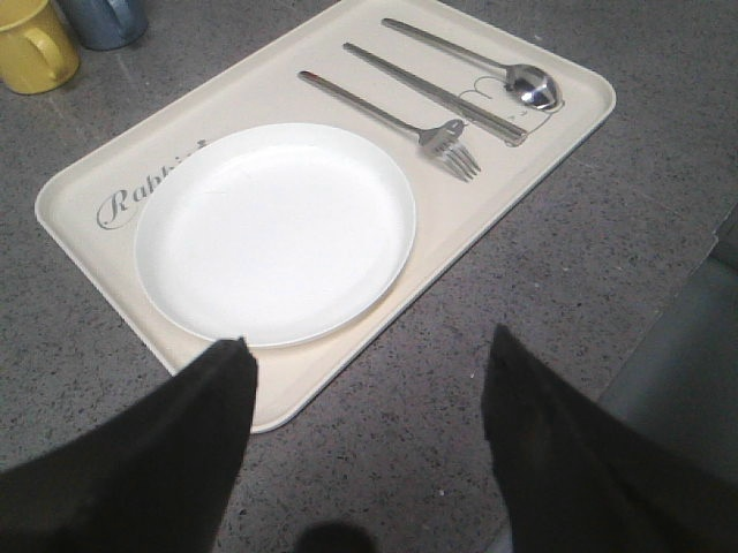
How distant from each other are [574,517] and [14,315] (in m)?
0.386

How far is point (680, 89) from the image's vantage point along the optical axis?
44.6 centimetres

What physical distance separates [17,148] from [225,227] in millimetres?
210

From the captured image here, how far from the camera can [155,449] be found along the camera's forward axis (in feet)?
0.253

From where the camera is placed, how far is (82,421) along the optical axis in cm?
32.2

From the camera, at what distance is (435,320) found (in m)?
0.344

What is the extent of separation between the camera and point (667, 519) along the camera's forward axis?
63 mm

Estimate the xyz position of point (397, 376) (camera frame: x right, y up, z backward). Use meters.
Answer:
(0.016, -0.072, -0.325)

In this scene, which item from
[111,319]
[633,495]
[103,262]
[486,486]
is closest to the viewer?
[633,495]

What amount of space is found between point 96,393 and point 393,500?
18.2 cm

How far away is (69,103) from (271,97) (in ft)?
0.581

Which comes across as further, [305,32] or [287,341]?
[305,32]

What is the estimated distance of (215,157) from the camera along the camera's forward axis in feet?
1.363

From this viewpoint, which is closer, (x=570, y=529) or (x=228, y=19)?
(x=570, y=529)

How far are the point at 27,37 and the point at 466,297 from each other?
0.403 m

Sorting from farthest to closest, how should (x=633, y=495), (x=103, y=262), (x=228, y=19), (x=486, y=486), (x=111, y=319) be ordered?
(x=228, y=19) > (x=103, y=262) > (x=111, y=319) > (x=486, y=486) > (x=633, y=495)

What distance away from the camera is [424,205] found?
39.4 cm

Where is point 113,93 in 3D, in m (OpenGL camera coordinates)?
(-0.223, 0.136, -0.495)

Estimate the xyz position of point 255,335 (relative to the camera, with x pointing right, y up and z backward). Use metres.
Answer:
(-0.068, -0.051, -0.338)

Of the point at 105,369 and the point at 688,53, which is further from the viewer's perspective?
the point at 688,53

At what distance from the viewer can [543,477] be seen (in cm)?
9.1

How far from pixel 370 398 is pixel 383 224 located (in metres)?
0.119

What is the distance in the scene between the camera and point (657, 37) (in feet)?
1.588
